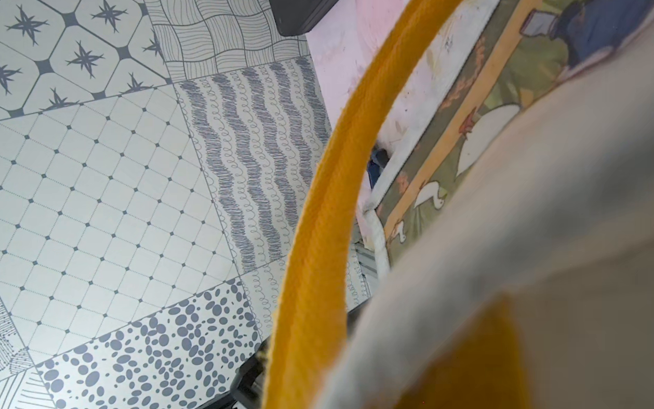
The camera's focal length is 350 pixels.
Is point (316, 144) farther from the camera than point (108, 194), or is it the other way around?
point (316, 144)

what is distance of point (35, 207) to the camera
roughly 573 millimetres

Depth estimate for point (159, 89), please.
roughly 625 millimetres

For this image, determine the depth of point (132, 86).
roughly 610 millimetres

please estimate depth for point (268, 243)
roughly 714 millimetres

From the camera, how far is point (155, 135)?
roughly 627 millimetres

How far do you reckon point (159, 89) is from point (268, 243)?
roughly 322 millimetres

